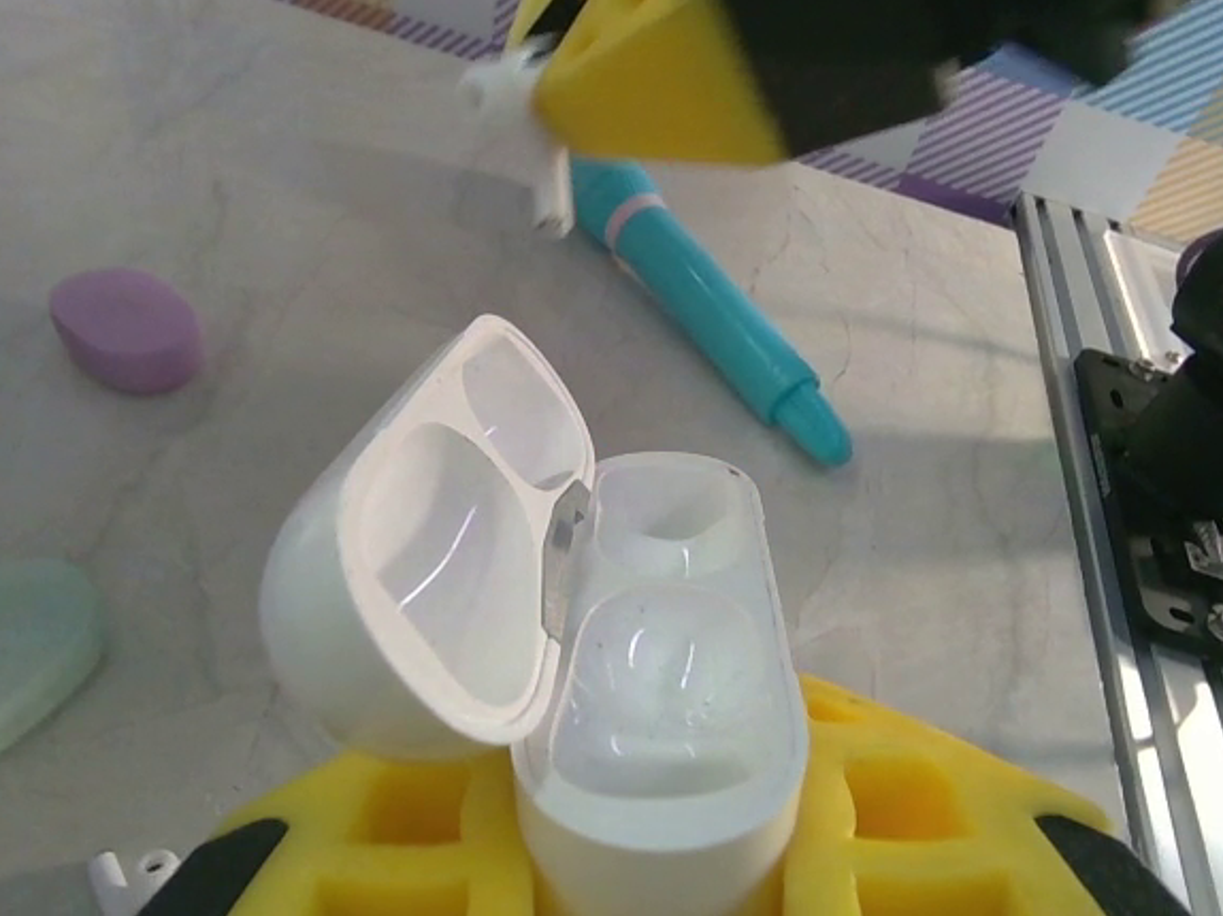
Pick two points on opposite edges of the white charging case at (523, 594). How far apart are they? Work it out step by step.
True span ≈ 3.9 cm
Edges: (341, 454), (796, 803)
Span in pixels = √((796 - 341)² + (803 - 454)²) = 573 px
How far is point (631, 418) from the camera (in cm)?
37.4
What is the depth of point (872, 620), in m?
0.320
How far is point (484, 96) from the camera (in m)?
0.136
